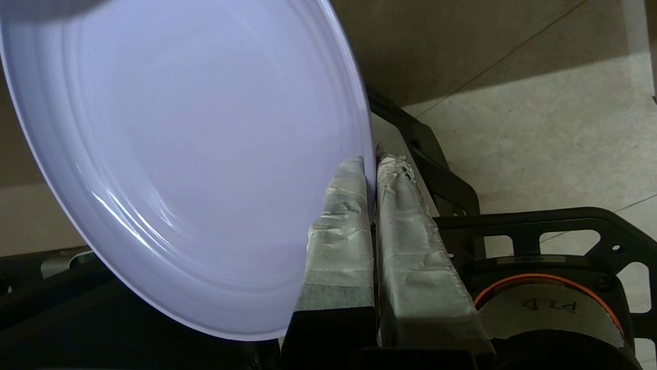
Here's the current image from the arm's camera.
**I need the depth offset of pixel (531, 154) relative to pixel (148, 5), please. I need it in millimetres. No need to be exact. Reply in plain English.**
The range offset of pixel (531, 154) beyond pixel (148, 5) is 456 mm.

**I need the depth offset of pixel (368, 3) relative to pixel (92, 139), please. I need it in millimetres. No need to be exact. Reply in plain English.**
The range offset of pixel (368, 3) beyond pixel (92, 139) is 406 mm.

**I need the depth offset of pixel (598, 118) relative to pixel (261, 252), please. I need it in millimetres. No need to be exact. Reply in plain English.**
The range offset of pixel (598, 118) beyond pixel (261, 252) is 372 mm.

**I'd like the distance from the camera to pixel (639, 21). I need it in millimetres. No need to be exact. Reply in plain English.**
The camera is separated from pixel (639, 21) by 493 mm.

**how far is pixel (368, 3) from pixel (148, 5) in real life
I need it in millimetres. No need to be exact. Reply in plain English.**
Taking depth into account, pixel (148, 5) and pixel (368, 3) are 517 mm apart.

